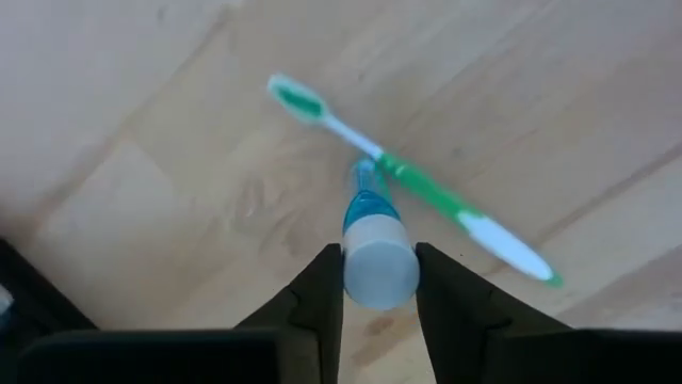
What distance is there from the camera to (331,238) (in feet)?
0.62

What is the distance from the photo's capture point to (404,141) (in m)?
0.17

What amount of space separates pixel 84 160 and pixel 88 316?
10.1cm

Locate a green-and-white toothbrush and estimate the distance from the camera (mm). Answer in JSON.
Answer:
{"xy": [427, 192], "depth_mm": 174}

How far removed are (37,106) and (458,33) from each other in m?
0.22

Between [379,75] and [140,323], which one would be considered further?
[140,323]

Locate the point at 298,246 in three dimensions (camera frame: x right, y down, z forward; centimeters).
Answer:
(-2.5, 2.9, 19.3)

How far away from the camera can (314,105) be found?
0.16 metres

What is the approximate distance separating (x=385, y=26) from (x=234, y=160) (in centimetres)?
10.0

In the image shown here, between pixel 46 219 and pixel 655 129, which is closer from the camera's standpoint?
pixel 655 129

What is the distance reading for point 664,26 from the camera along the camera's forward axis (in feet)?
0.50

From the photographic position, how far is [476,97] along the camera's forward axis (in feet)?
0.54

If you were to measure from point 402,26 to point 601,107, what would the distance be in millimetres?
102

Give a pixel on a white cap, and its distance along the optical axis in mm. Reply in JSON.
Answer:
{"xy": [375, 240], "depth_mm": 92}

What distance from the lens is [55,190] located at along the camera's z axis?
19.6 cm

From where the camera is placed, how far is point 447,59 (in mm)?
162

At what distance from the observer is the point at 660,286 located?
0.18 metres

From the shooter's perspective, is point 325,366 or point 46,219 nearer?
point 325,366

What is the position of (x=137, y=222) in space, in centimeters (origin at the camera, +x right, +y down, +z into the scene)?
(-11.8, 1.5, 19.7)
